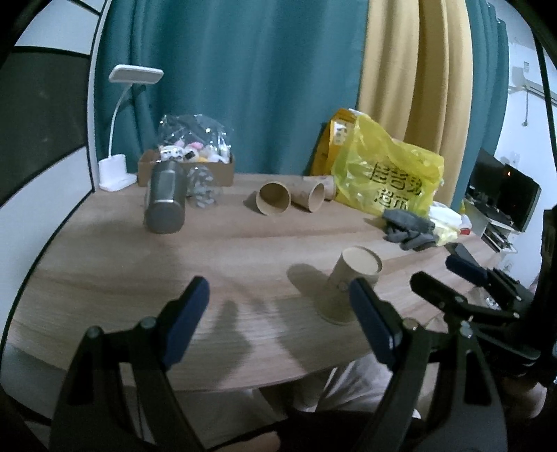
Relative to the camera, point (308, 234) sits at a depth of 40.8 centimetres.
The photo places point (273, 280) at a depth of 29.2 centimetres.
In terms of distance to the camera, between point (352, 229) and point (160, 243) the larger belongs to point (352, 229).
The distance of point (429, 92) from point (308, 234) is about 78.6 centimetres.
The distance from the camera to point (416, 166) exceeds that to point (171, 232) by 10.3 centimetres.
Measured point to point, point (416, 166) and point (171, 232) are 56.7 centimetres apart.
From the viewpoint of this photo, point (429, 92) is 55.7 centimetres away.
